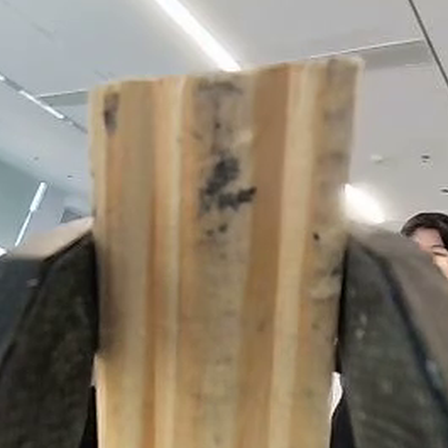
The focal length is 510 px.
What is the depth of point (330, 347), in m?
0.084
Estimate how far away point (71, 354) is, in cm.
7.8
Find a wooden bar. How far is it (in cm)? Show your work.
Pixel: (217, 168)
Opposite edges: (100, 303), (337, 303)
Size in pixels = 337 - 100 = 237 px
Physical size ≈ 4.0 cm
Distance from the camera = focal length · physical size / size in pixels = 510 · 4.0 / 237 = 8.6 cm
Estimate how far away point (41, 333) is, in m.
0.068
